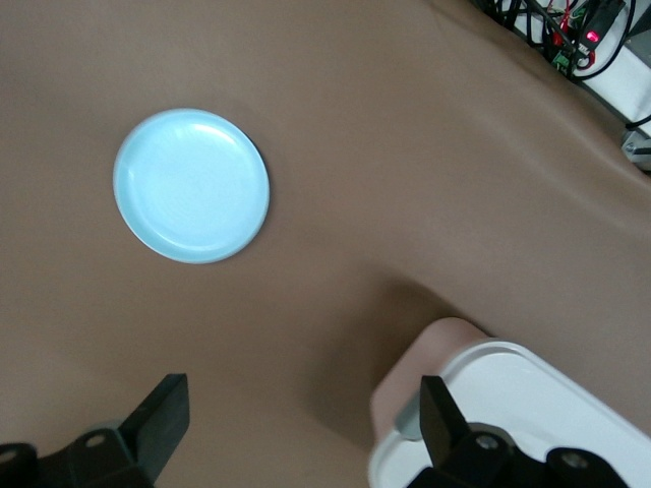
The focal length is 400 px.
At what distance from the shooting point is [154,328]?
20.96 inches

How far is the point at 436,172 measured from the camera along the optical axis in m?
0.520

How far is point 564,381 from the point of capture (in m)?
0.425

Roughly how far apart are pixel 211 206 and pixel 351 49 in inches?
10.29

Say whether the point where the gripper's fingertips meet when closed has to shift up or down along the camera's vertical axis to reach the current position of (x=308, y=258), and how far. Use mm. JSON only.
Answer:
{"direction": "up", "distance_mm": 48}

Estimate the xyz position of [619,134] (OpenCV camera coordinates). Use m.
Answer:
(0.396, -0.155, 0.532)

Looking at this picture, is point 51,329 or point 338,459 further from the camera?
point 338,459

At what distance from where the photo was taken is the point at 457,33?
486mm

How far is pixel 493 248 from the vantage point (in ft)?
1.798

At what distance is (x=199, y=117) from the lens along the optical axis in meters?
0.470

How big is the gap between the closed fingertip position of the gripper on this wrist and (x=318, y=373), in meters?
0.418

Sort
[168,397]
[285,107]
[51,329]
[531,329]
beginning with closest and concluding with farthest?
1. [168,397]
2. [285,107]
3. [51,329]
4. [531,329]

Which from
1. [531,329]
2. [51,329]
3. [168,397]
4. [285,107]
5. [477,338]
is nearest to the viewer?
[168,397]

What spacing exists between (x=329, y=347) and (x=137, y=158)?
351 millimetres

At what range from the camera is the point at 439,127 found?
1.668 feet

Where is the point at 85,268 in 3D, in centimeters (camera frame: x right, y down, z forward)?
(-31.6, 2.7, 50.9)

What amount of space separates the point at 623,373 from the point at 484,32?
1.793 feet

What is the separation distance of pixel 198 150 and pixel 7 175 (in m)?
0.235

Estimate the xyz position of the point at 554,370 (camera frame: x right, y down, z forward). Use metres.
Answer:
(0.246, 0.133, 0.425)

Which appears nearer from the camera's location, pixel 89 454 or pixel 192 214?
pixel 89 454

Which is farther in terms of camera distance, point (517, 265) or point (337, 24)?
point (517, 265)

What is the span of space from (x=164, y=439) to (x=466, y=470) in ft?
0.310

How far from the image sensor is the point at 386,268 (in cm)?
54.1

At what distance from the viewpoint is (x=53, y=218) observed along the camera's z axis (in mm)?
493

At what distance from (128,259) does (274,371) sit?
24.8 cm

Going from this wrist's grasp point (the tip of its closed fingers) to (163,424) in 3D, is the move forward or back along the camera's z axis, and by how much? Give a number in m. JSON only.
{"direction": "back", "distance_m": 0.037}

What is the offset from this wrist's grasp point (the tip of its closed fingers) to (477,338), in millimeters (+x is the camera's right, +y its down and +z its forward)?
(184, 43, 295)
